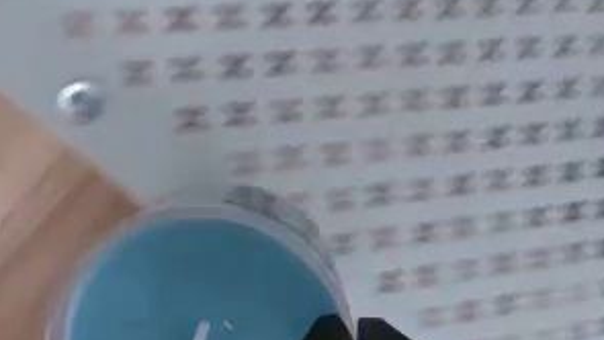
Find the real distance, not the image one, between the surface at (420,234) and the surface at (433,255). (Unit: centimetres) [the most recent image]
0.7 centimeters
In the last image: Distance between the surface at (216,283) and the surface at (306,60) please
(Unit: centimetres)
6.8 centimeters
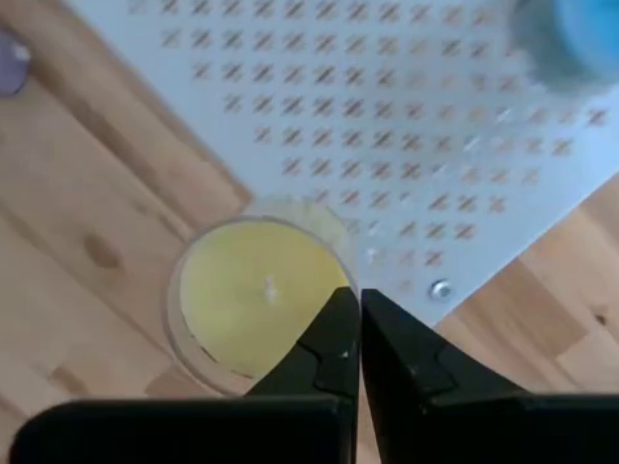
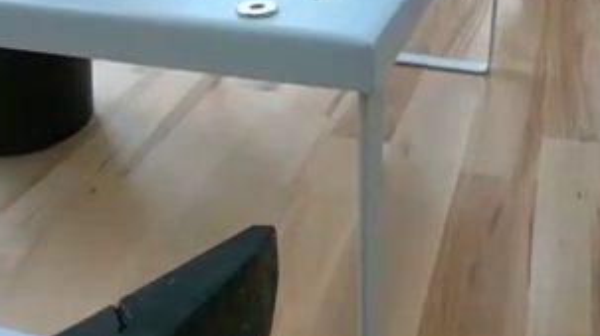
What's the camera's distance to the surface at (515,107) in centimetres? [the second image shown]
15.6 centimeters
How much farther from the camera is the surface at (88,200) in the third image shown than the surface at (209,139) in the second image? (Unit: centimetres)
20.4 centimeters
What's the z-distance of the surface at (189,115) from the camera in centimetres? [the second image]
16.2 centimeters
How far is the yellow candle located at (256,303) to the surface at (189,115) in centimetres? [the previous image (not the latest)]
8.0 centimeters
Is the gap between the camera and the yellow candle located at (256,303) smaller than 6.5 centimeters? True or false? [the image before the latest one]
false
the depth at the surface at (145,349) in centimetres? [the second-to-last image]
35.4 centimeters
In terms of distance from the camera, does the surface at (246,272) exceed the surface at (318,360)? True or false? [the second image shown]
true
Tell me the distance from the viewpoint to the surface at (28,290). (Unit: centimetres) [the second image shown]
34.9 centimeters
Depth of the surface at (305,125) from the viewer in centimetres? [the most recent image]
41.3 centimeters
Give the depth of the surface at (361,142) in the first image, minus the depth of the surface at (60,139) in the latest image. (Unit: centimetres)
-25.0 centimeters
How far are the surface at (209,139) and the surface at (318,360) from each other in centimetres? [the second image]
11.8 centimeters
